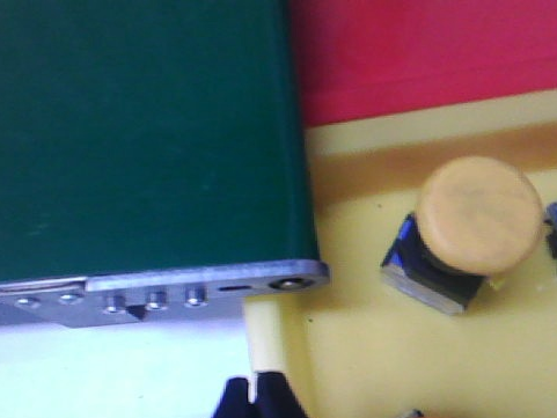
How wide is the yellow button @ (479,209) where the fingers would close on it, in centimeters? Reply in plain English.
From the image, the width of the yellow button @ (479,209) is estimated at 3.7 cm.

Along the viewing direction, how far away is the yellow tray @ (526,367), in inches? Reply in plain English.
The distance from the camera to the yellow tray @ (526,367) is 9.4 in.

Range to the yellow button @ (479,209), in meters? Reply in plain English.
Looking through the camera, the yellow button @ (479,209) is about 0.179 m away.

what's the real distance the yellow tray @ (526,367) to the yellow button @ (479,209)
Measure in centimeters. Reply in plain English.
Measured in 3D, the distance from the yellow tray @ (526,367) to the yellow button @ (479,209) is 9.4 cm.

